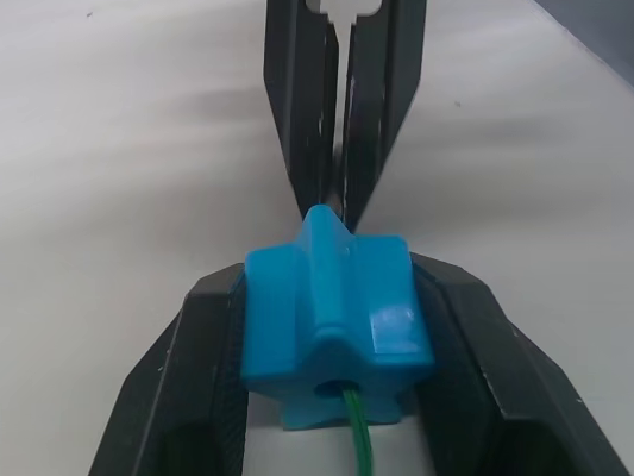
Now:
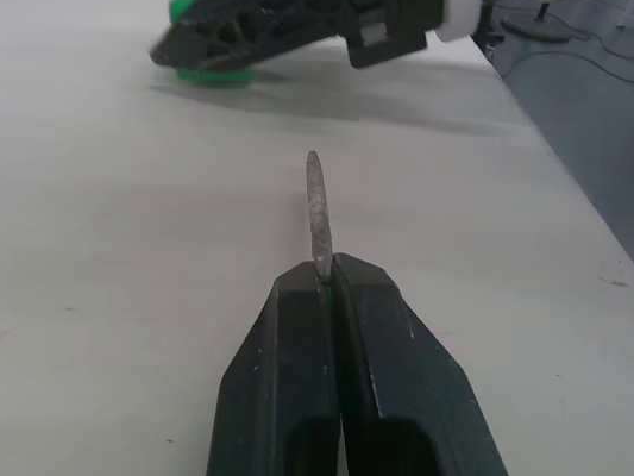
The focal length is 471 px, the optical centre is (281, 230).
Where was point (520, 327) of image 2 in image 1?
out of view
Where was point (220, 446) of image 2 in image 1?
on the gripper
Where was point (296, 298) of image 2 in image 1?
on the gripper
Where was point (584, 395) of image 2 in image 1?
out of view
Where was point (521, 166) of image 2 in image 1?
[621, 138]
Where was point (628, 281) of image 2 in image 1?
out of view
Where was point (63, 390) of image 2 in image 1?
out of view
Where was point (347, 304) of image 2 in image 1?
on the gripper
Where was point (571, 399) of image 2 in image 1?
out of view
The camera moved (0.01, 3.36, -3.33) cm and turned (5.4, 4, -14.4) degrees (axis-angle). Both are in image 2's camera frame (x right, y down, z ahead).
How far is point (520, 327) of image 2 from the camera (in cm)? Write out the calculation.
Same point in image 1: out of view, so can't triangulate
Depth by eye ≈ 11.3 cm
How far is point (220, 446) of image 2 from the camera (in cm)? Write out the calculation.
Same point in image 1: it moves with the camera, so can't triangulate
Depth by eye ≈ 5.9 cm
